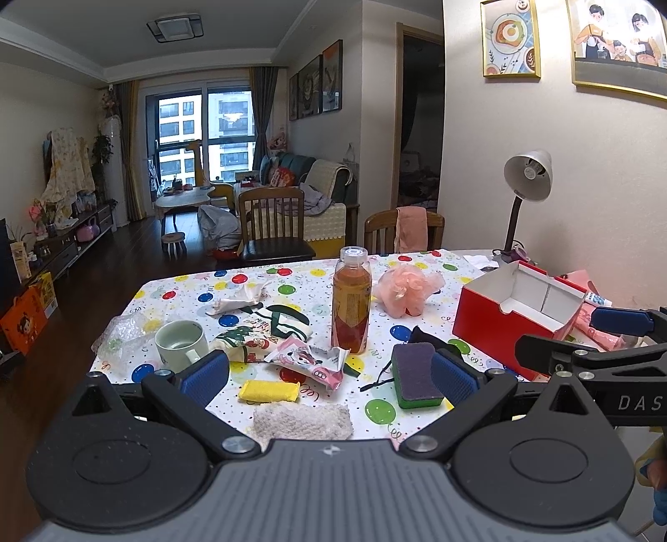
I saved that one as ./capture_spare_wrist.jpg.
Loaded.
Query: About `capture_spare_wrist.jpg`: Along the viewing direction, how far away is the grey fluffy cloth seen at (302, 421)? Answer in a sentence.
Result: The camera sees the grey fluffy cloth seen at (302, 421) at a depth of 0.360 m.
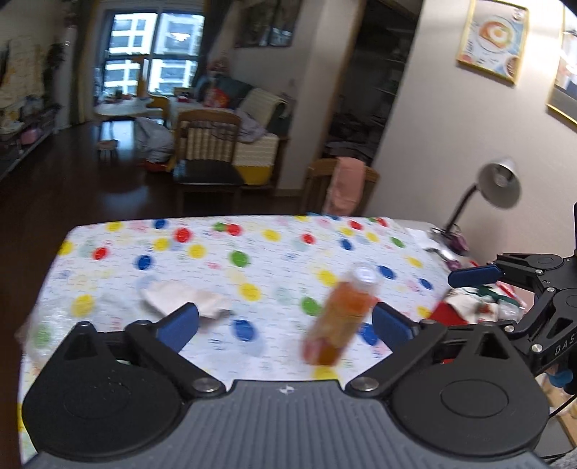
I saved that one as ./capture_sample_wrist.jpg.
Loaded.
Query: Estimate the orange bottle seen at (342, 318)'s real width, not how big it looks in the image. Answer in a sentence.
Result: The real-world width of the orange bottle seen at (342, 318) is close to 0.058 m.
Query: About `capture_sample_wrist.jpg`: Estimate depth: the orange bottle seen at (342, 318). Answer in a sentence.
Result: The orange bottle seen at (342, 318) is at a depth of 0.329 m.
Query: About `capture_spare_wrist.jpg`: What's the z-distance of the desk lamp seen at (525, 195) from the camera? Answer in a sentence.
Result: The distance from the camera to the desk lamp seen at (525, 195) is 0.694 m.
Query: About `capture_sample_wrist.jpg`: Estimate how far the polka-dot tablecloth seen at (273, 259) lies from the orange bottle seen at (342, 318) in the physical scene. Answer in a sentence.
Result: A straight line from the orange bottle seen at (342, 318) to the polka-dot tablecloth seen at (273, 259) would be 0.278 m long.
